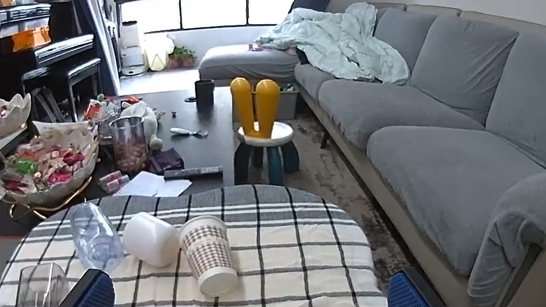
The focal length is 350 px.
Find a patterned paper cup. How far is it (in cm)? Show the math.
Position in the image: (203, 235)
Endpoints: (198, 216), (217, 296)
Apparent size = sqrt((217 - 198)^2 + (296 - 216)^2) = 82 px
Actual size ≈ 10.6 cm
Depth = focal length * actual size / apparent size = 350 * 10.6 / 82 = 45.2 cm
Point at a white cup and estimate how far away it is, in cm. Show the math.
Position in the image: (150, 238)
Endpoints: (125, 227), (177, 253)
Apparent size = sqrt((177 - 125)^2 + (253 - 227)^2) = 58 px
Actual size ≈ 8.0 cm
Depth = focal length * actual size / apparent size = 350 * 8.0 / 58 = 48.3 cm
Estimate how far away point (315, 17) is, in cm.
252.3
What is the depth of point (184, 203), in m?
0.607
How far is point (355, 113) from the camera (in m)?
1.326
